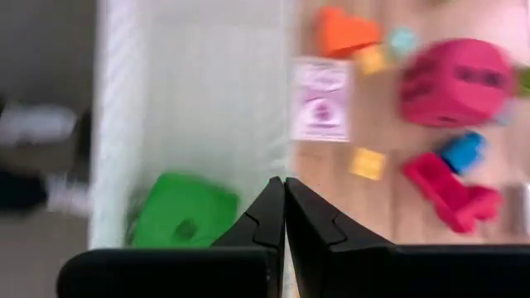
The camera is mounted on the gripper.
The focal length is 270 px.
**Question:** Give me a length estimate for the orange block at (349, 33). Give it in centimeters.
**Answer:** 7.2 cm

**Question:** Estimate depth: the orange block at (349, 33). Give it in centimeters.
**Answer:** 31.2 cm

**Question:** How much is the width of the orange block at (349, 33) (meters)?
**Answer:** 0.045 m

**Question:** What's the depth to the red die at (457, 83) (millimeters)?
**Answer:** 267 mm

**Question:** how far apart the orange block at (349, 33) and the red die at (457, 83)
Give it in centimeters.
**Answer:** 12.5 cm

